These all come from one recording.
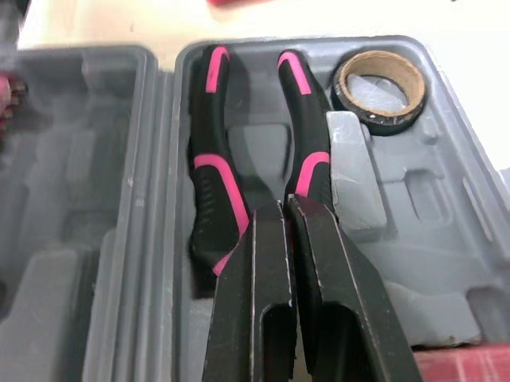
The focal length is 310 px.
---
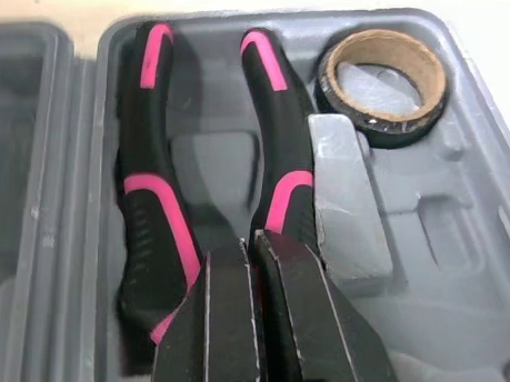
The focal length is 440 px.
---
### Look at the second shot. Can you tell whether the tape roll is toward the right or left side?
right

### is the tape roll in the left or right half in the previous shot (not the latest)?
right

